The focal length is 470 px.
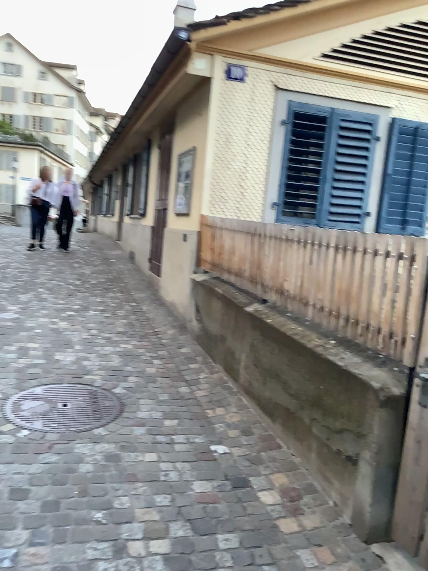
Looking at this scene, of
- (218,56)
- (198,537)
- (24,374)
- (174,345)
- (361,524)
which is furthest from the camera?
(218,56)

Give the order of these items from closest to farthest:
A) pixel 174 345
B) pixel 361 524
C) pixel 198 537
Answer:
pixel 198 537 → pixel 361 524 → pixel 174 345

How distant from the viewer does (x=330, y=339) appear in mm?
2637

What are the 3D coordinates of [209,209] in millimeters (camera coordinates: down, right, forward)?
(-716, -37, 4887)

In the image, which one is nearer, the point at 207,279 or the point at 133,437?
the point at 133,437

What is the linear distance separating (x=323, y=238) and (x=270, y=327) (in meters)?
0.74

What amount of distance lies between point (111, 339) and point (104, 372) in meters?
0.86

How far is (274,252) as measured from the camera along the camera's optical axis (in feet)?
11.0

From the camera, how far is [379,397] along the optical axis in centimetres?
207

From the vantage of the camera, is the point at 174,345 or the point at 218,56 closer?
the point at 174,345

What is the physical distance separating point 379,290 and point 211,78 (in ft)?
11.5

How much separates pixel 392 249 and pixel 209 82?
342 cm

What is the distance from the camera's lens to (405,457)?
2.04m

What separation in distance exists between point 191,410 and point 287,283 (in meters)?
1.07

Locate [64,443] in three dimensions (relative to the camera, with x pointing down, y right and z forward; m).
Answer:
(0.90, -0.81, 2.59)

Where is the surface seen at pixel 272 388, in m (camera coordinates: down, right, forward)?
(0.71, 0.38, 3.09)

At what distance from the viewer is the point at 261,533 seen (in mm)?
2070

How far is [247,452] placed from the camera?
2721mm

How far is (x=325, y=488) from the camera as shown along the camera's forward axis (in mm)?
2416

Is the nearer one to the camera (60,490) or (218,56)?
(60,490)

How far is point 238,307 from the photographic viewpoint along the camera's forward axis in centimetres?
371

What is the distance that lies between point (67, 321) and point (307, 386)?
3.02 metres

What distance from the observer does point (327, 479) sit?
96.2 inches
